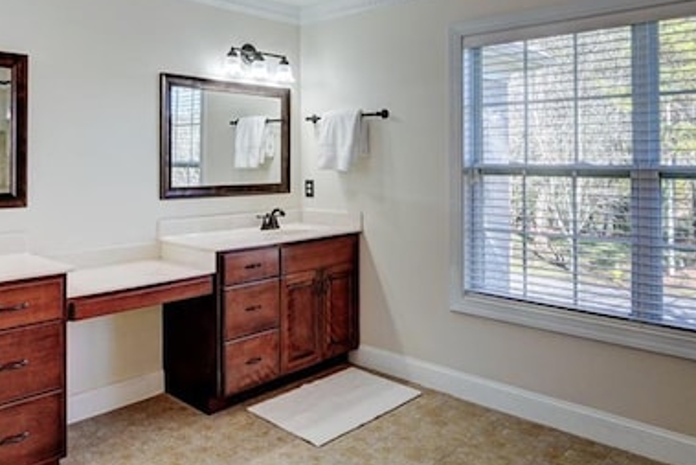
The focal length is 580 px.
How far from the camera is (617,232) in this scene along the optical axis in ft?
9.82

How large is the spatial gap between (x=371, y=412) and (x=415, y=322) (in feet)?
2.25

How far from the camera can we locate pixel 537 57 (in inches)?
124

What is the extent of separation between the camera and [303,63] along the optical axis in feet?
13.8

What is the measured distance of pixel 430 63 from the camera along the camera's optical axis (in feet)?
11.6

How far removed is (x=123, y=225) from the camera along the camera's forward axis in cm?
326

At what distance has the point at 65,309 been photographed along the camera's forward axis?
97.8 inches

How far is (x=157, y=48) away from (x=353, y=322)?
2181 millimetres

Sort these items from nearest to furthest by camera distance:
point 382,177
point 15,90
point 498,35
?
point 15,90 < point 498,35 < point 382,177

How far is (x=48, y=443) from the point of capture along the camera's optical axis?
8.09 feet

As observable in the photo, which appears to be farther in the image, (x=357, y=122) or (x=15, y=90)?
(x=357, y=122)

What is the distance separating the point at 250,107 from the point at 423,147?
1216mm

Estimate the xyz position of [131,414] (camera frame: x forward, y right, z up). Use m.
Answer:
(3.19, -1.20, -1.00)

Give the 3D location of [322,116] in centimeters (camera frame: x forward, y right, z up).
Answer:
(401, -19, 82)

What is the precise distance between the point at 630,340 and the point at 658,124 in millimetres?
1042

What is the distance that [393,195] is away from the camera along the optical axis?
149 inches

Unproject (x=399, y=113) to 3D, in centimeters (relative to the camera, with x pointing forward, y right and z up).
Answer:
(371, 32, 77)

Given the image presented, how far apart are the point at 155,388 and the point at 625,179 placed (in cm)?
282

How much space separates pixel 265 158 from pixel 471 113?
146cm

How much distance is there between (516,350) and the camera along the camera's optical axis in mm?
3350

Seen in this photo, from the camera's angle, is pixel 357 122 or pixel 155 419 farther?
pixel 357 122

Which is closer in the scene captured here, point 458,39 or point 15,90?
point 15,90

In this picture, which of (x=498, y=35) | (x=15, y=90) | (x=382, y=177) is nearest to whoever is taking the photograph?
(x=15, y=90)
